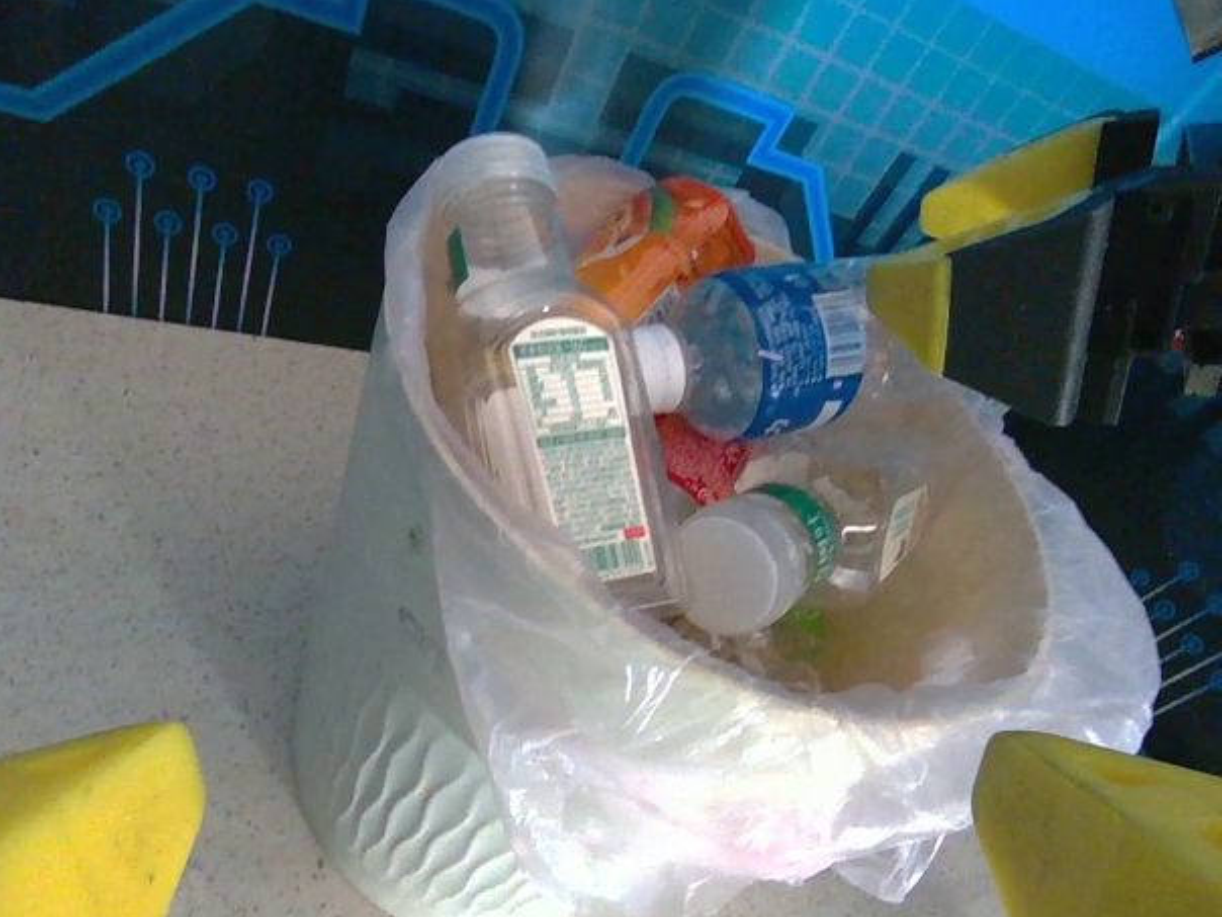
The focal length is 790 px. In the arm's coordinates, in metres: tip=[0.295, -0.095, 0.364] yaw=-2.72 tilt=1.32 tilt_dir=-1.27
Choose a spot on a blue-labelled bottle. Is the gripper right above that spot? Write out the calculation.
Blue-labelled bottle: at (788, 351)
Where the gripper would land: below the picture
Offset right in the picture ≈ 0.087 m
Offset up in the picture ≈ 0.180 m
Picture right, in the arm's axes = (cos(yaw), sin(yaw)) = (cos(-2.72), sin(-2.72)) = (-0.912, -0.409)
Picture up, in the arm's axes = (-sin(yaw), cos(yaw)) = (0.409, -0.912)
Move = offset right × picture right + offset up × picture up = 0.087 × (-0.912, -0.409) + 0.180 × (0.409, -0.912) = (-0.006, -0.200) m
Target = tip + move = (0.295, -0.095) + (-0.006, -0.200) = (0.289, -0.295) m
Distance to move = √((-0.006)² + (-0.200)²) = 0.200 m
Lined up (within 0.02 m)? 0.200 ≥ 0.02, so no
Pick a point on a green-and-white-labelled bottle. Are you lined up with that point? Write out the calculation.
Green-and-white-labelled bottle: at (575, 432)
Where the gripper would land: below the picture
Offset right in the picture ≈ 0.019 m
Offset up in the picture ≈ 0.125 m
Picture right, in the arm's axes = (cos(yaw), sin(yaw)) = (cos(-2.72), sin(-2.72)) = (-0.912, -0.409)
Picture up, in the arm's axes = (-sin(yaw), cos(yaw)) = (0.409, -0.912)
Move = offset right × picture right + offset up × picture up = 0.019 × (-0.912, -0.409) + 0.125 × (0.409, -0.912) = (0.034, -0.122) m
Target = tip + move = (0.295, -0.095) + (0.034, -0.122) = (0.329, -0.217) m
Distance to move = √(0.034² + (-0.122)²) = 0.127 m
Lined up (within 0.02 m)? 0.127 ≥ 0.02, so no
